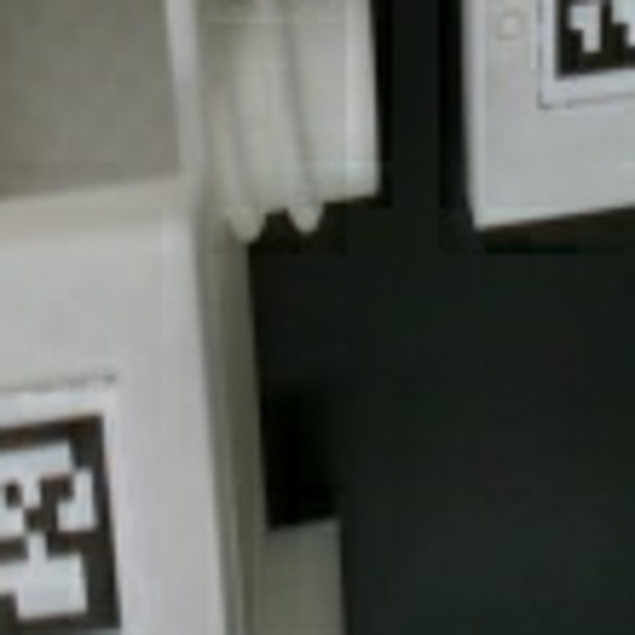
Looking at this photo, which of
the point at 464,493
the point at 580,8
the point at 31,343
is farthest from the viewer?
the point at 464,493

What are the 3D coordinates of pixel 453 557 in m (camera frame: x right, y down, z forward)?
(0.029, 0.029, 0.197)

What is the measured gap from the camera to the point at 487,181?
16.6 centimetres

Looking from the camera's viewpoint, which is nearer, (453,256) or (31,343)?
(31,343)

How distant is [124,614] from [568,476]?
10.0 cm

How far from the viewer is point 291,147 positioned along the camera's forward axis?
13.6cm

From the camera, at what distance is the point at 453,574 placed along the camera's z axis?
198 mm

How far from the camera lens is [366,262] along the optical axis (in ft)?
0.599

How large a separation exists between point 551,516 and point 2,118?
0.396 feet

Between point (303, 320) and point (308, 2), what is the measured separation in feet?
0.178

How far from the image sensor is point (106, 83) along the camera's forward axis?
17.3 centimetres

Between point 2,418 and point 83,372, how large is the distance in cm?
1.2

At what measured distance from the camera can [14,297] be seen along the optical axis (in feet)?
0.404

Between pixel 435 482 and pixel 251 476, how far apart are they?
0.151 feet

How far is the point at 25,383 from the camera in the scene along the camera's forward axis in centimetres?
12.6

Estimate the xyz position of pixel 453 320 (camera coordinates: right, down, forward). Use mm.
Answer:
(28, 0, 185)

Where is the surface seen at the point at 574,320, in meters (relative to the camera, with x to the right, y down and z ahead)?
(0.052, 0.000, 0.185)

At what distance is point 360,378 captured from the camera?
0.617ft

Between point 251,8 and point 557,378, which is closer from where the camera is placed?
point 251,8

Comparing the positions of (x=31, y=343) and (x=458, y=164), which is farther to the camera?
(x=458, y=164)

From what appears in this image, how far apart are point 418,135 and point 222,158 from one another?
5.3 centimetres

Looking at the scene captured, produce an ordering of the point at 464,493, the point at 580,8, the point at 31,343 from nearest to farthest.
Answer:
the point at 31,343, the point at 580,8, the point at 464,493

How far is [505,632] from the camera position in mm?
201
